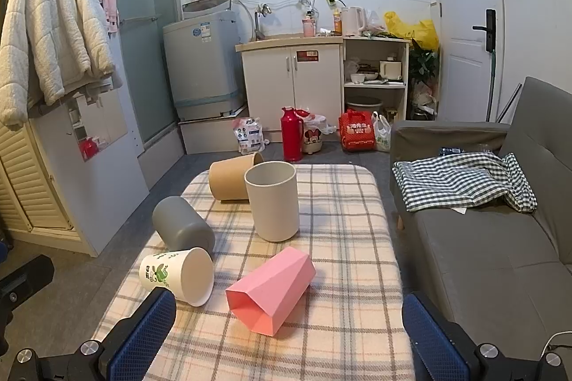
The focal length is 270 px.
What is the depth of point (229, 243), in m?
0.41
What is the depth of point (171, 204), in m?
0.39
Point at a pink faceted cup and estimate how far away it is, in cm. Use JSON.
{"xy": [273, 291], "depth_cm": 26.8}
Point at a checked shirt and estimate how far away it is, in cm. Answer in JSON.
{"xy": [467, 181], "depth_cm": 78.1}
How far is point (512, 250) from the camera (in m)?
0.57
